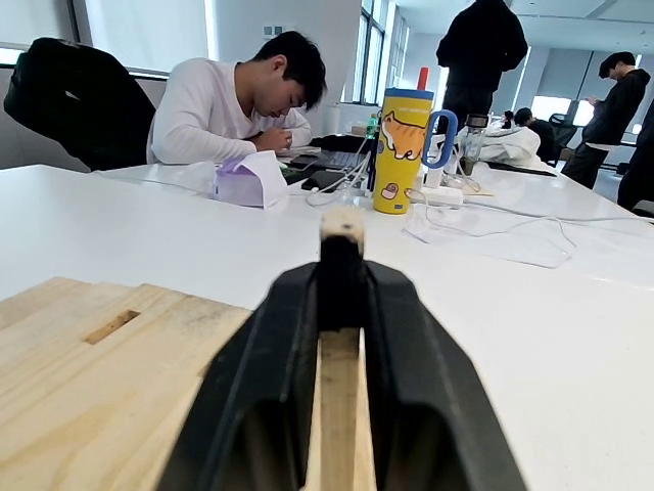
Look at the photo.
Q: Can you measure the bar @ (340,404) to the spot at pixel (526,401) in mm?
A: About 169 millimeters, straight-line.
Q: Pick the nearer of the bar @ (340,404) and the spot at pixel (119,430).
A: The bar @ (340,404), I think.
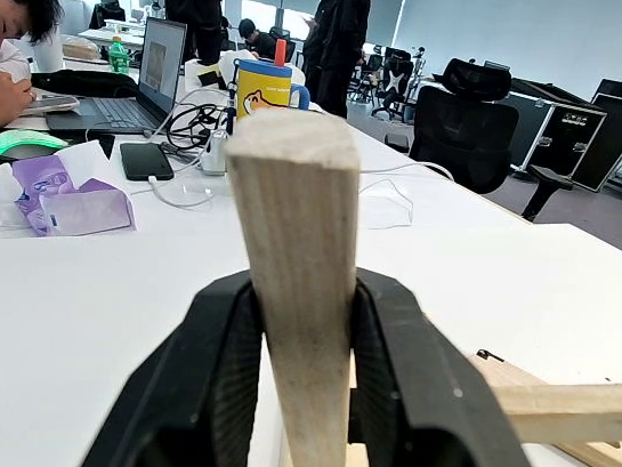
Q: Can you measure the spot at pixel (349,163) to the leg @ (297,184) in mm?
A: About 11 millimeters, straight-line.
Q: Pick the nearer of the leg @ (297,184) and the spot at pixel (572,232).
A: The leg @ (297,184), I think.
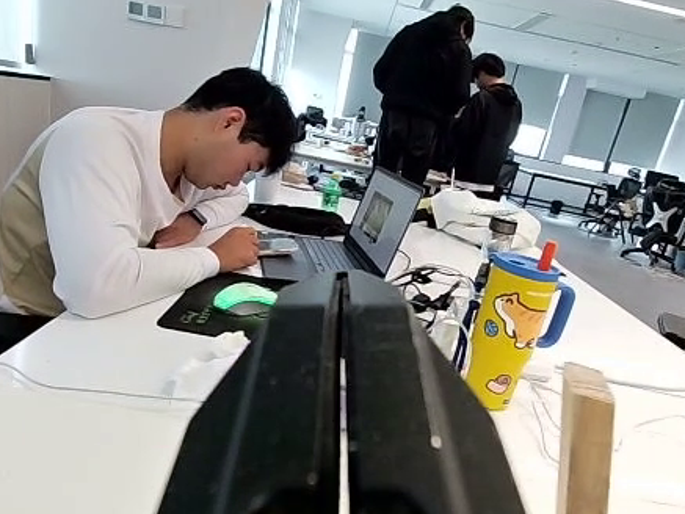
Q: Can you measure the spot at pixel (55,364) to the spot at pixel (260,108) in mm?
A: About 651 millimeters, straight-line.
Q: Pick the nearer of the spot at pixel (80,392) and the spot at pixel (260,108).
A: The spot at pixel (80,392), I think.
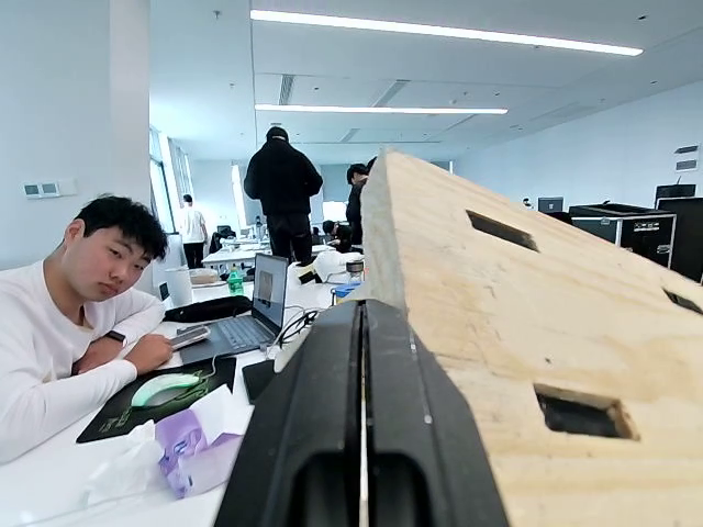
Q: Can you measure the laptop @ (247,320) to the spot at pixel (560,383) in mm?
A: About 1037 millimeters, straight-line.
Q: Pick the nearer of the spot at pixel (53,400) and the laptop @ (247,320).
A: The spot at pixel (53,400), I think.
